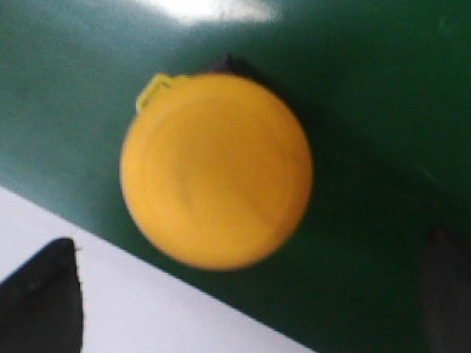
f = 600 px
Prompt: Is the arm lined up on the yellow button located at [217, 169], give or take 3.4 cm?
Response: Yes.

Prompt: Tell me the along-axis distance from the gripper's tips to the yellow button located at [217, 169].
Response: 16 mm or so.

